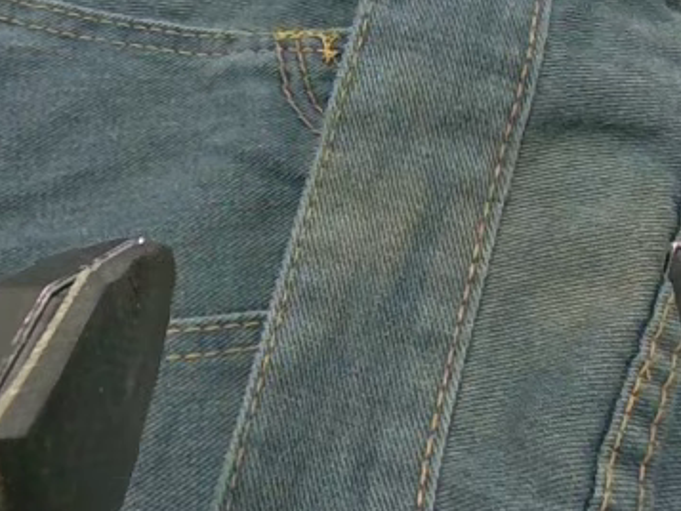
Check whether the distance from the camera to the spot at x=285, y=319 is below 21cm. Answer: Yep.
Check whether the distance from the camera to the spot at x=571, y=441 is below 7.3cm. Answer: Nope.
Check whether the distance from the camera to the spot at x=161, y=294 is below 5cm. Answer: Nope.
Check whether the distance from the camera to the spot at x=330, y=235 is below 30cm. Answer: Yep.
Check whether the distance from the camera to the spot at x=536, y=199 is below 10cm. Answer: Nope.
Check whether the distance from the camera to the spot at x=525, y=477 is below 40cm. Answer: Yep.
